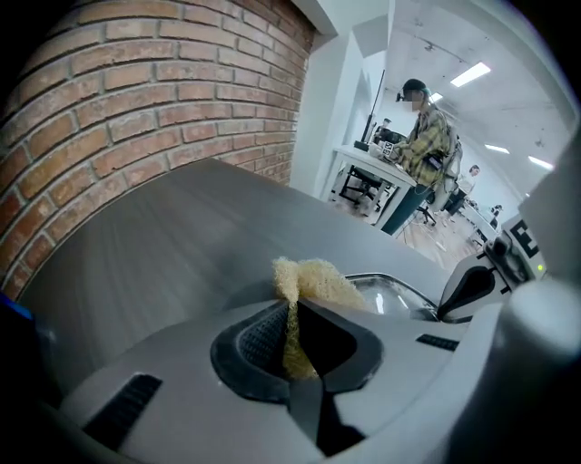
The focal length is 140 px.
What depth would a depth sensor at the camera report for the sponge at pixel (313, 279) in millimeters?
=> 119 mm
Tell me the distance from the viewpoint to the lid at pixel (392, 296). Use millimeters.
=> 149 mm
Along the viewing direction, how far away is pixel (354, 192) in millimeters?
=> 2074 mm
What's nearer the camera in this picture, pixel (358, 158) or pixel (356, 234)?
=> pixel (356, 234)
How far is the lid at pixel (392, 296) located from pixel (365, 257) in millimeters?
=> 68 mm
How far from the camera would you say pixel (365, 257) is in millimeters?
=> 191 mm
Pick the nearer of pixel (288, 175) and pixel (201, 262).
=> pixel (201, 262)
